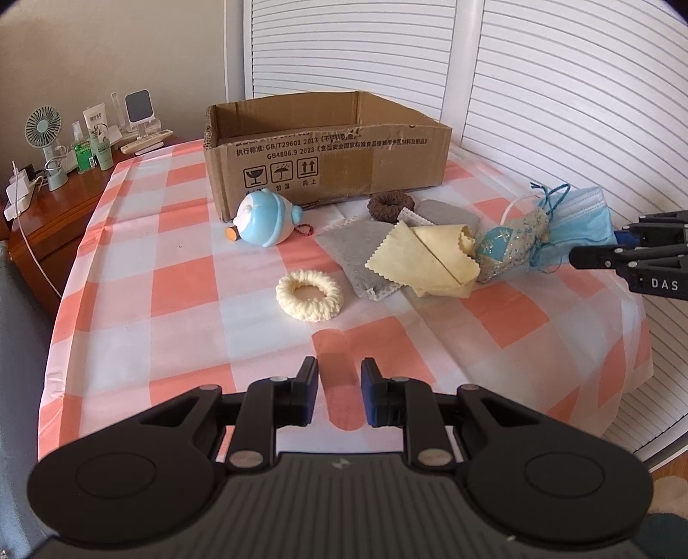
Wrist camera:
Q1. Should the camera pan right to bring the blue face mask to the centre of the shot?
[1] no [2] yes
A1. [2] yes

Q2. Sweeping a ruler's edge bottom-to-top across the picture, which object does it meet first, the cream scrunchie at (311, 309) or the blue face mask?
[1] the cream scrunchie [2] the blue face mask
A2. [1] the cream scrunchie

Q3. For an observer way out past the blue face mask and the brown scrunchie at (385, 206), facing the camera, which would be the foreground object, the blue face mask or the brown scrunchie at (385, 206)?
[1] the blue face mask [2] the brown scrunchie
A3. [2] the brown scrunchie

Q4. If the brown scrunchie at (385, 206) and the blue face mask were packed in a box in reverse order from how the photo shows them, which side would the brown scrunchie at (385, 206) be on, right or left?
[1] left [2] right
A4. [2] right

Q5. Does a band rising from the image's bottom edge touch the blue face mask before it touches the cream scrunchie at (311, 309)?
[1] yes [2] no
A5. [2] no

